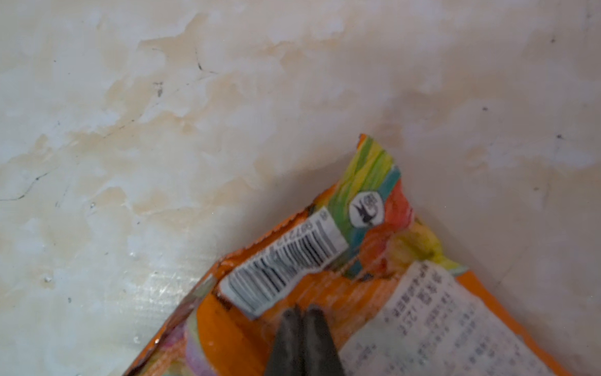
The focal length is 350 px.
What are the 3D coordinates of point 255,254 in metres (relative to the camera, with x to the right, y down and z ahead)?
(-0.012, 0.016, 0.096)

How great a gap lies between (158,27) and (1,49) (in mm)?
70

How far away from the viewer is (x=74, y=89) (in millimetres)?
134

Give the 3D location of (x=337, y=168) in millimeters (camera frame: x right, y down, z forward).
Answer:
(13, -7, 125)

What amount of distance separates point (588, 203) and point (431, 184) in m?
0.049

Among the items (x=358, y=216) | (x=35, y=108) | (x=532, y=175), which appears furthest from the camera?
(x=35, y=108)

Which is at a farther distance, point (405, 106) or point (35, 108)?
point (35, 108)

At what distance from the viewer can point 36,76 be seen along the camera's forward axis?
0.444ft

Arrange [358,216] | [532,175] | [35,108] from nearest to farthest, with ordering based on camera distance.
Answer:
[358,216]
[532,175]
[35,108]

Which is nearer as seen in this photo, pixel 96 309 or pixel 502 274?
pixel 502 274

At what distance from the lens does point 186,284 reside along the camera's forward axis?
14.2 cm

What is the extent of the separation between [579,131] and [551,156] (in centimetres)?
1.1

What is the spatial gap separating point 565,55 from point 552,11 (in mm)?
14

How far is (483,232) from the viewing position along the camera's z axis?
0.122 m

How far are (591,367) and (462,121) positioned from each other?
86 mm

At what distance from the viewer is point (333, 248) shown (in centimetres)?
9.6

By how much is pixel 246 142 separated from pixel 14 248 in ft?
0.357

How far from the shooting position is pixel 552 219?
118 millimetres

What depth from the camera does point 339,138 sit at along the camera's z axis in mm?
123

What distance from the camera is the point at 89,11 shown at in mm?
127

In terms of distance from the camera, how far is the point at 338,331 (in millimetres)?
96

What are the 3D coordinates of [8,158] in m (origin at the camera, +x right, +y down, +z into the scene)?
(-0.121, -0.012, 0.144)

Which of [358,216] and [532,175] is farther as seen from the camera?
[532,175]
